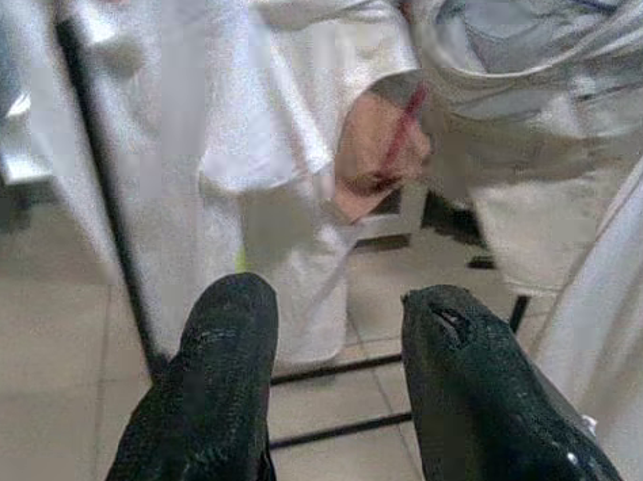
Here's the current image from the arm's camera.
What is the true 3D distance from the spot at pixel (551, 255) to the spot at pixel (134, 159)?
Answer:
Approx. 581 mm.
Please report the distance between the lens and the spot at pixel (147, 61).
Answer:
Approx. 555 mm.
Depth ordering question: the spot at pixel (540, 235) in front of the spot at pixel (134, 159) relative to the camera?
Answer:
Nope.
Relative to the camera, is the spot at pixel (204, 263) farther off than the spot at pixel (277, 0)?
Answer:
Yep.
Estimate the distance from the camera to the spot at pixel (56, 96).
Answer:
Approx. 614 mm.
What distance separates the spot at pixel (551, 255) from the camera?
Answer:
Approx. 799 mm.
